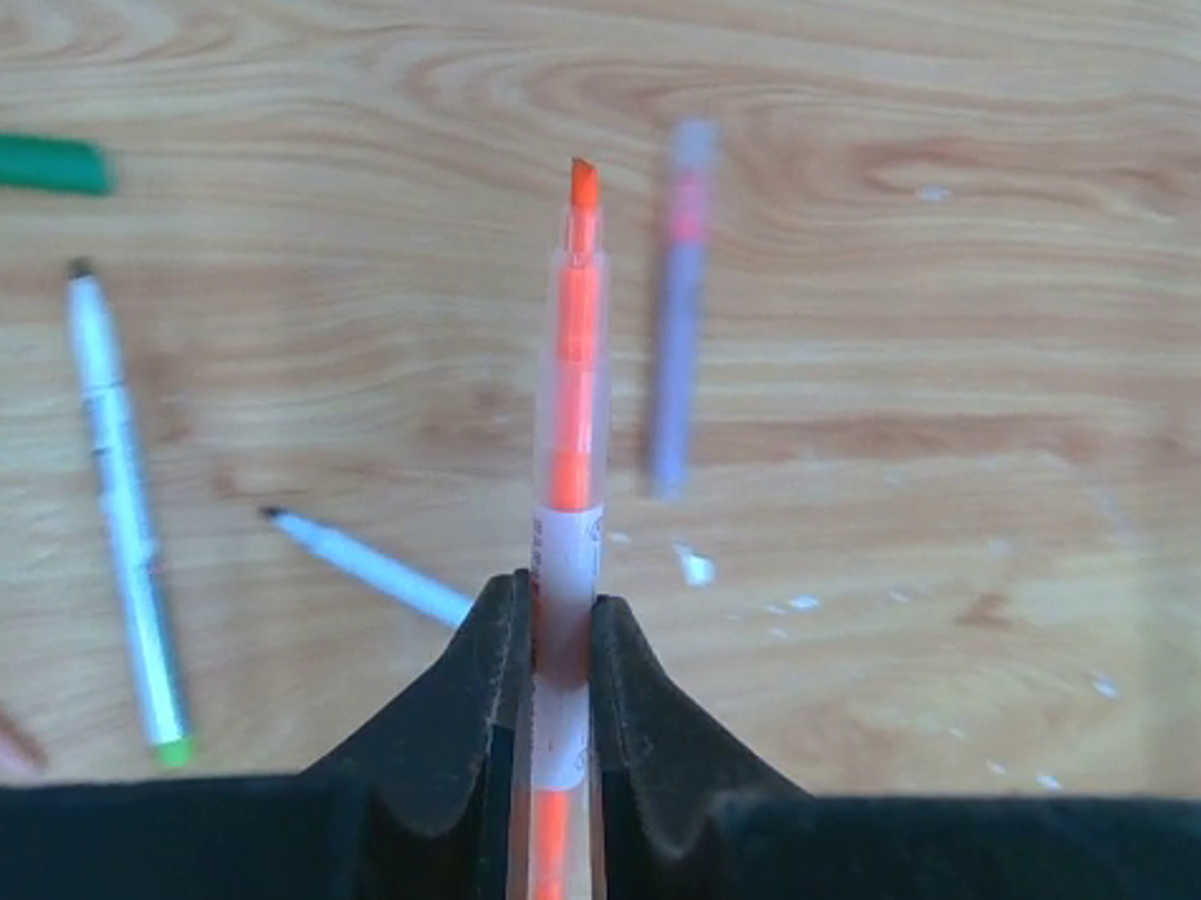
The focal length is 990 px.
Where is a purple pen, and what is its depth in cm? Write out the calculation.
Position in the image: (678, 309)
Opposite edges: (665, 494), (694, 121)
Apparent size = sqrt((694 - 665)^2 + (494 - 121)^2) = 374 px
True size ≈ 11.8 cm
Depth = focal length * true size / apparent size = 990 * 11.8 / 374 = 31.2 cm
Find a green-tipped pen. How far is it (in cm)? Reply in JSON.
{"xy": [122, 511], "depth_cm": 25.2}
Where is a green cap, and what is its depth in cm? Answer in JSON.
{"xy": [16, 163], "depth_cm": 24.5}
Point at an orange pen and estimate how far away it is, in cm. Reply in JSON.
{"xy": [570, 410], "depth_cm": 12.7}
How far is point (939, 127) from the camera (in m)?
0.35
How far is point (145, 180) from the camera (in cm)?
26.3
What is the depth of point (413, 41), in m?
0.29
